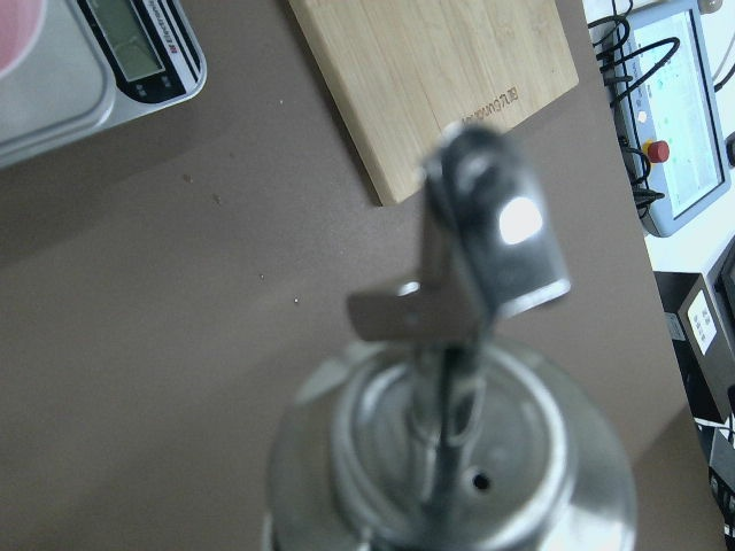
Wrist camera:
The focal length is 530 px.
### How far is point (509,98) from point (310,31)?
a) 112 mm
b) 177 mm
b) 177 mm

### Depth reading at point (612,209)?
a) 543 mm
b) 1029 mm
a) 543 mm

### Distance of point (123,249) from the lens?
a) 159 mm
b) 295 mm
b) 295 mm

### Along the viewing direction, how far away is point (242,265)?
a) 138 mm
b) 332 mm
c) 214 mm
b) 332 mm

